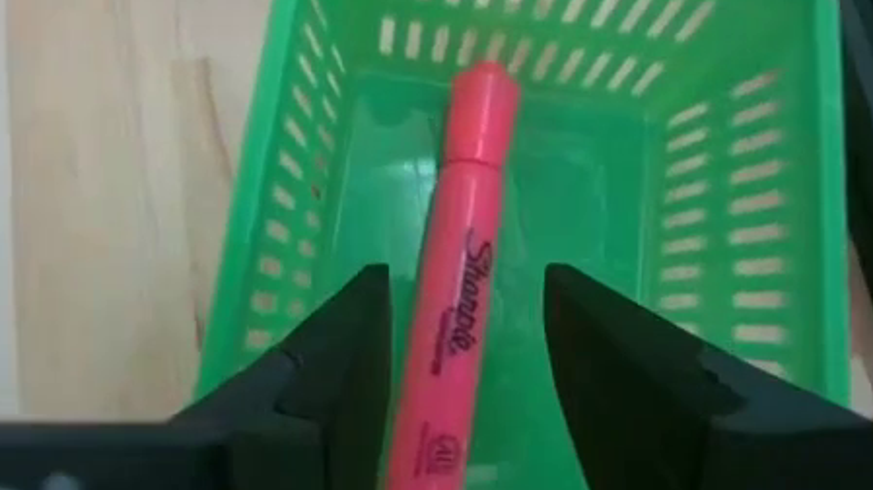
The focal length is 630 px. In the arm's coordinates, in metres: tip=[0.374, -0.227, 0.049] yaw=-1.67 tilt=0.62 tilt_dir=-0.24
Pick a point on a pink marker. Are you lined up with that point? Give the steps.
Pink marker: pixel (467, 193)
Going straight down, the gripper lands at: (433, 298)
Gap right in the picture ≈ 0.009 m
Gap up in the picture ≈ 0.025 m
Picture right, in the arm's axes = (cos(yaw), sin(yaw)) = (cos(-1.67), sin(-1.67)) = (-0.099, -0.995)
Picture up, in the arm's axes = (-sin(yaw), cos(yaw)) = (0.995, -0.099)
Move = gap right × picture right + gap up × picture up = 0.009 × (-0.099, -0.995) + 0.025 × (0.995, -0.099) = (0.024, -0.011) m
New position = tip + move = (0.374, -0.227) + (0.024, -0.011) = (0.398, -0.238) m
Length of the move = √(0.024² + (-0.011)²) = 0.026 m
Lined up (within 0.02 m)? 0.026 ≥ 0.02, so no
